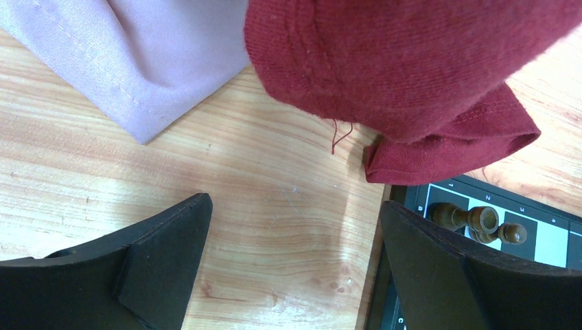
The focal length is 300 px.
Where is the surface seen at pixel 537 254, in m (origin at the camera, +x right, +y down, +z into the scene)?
(0.165, 0.059, 0.200)

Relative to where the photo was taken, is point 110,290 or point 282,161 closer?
point 110,290

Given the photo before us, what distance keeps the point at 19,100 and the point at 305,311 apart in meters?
0.173

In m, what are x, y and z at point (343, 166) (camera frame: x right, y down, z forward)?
(0.029, -0.001, 0.179)

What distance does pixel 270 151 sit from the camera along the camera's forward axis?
166mm

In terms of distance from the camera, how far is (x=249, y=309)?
0.508 ft

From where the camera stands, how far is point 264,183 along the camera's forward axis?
163mm

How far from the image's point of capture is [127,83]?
12.5 centimetres

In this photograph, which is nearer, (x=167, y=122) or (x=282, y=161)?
(x=167, y=122)

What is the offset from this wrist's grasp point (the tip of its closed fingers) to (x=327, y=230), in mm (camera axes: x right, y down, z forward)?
(19, 18, 23)

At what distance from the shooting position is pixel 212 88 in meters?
0.148

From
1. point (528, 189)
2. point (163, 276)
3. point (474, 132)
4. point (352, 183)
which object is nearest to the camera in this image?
point (163, 276)

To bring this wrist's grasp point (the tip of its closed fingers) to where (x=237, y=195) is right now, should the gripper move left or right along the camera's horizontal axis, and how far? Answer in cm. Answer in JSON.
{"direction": "left", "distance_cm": 3.1}

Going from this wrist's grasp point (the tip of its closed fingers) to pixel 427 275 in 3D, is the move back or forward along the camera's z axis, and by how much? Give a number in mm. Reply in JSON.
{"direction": "back", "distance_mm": 55}

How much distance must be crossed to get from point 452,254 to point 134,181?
0.138m

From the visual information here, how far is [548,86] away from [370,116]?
0.275 m

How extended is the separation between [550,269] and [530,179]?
20.6 cm

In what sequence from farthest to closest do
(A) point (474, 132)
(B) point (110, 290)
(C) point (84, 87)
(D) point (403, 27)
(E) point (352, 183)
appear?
(E) point (352, 183) → (A) point (474, 132) → (C) point (84, 87) → (B) point (110, 290) → (D) point (403, 27)

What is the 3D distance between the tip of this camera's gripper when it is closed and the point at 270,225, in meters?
0.022

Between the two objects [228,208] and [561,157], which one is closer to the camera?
[228,208]

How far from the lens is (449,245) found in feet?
0.283

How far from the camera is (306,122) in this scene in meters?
0.174

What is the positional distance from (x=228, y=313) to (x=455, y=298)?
0.114 metres

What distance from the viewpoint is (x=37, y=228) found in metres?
0.130

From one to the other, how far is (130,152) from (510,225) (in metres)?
0.205

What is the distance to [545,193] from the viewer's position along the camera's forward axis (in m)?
0.231

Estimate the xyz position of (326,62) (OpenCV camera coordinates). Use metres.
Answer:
(0.005, -0.017, 0.048)
